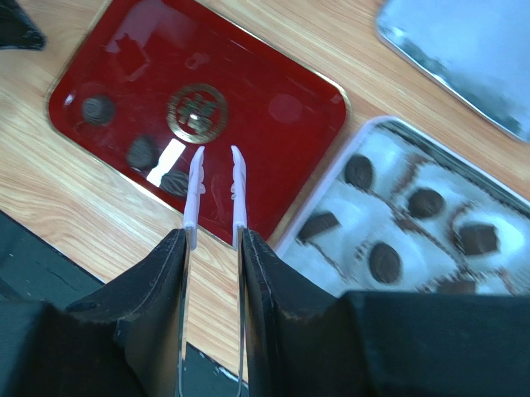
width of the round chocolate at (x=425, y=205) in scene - 2.9 centimeters
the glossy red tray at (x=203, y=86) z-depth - 32.9 centimeters
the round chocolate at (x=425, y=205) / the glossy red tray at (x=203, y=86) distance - 21.8 centimeters
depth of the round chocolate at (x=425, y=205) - 29.7 centimeters
